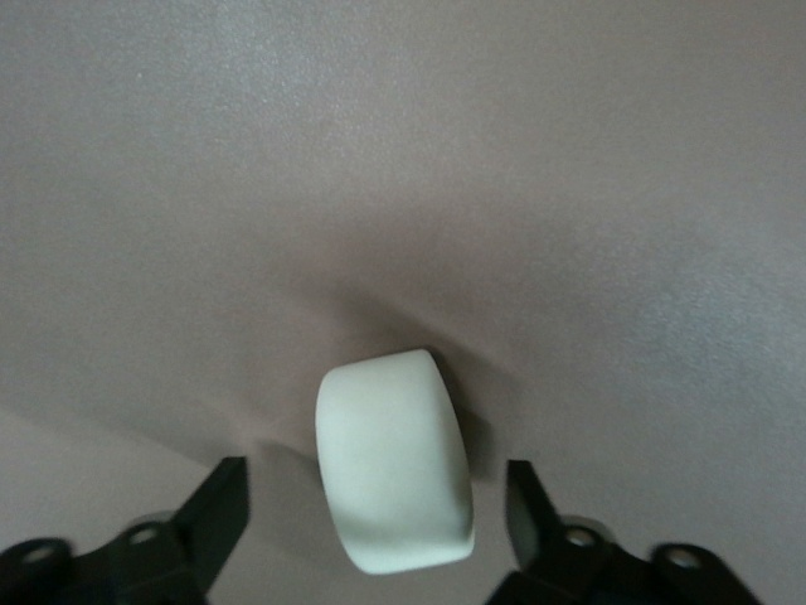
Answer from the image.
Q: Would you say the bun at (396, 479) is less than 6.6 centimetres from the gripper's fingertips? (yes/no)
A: Yes
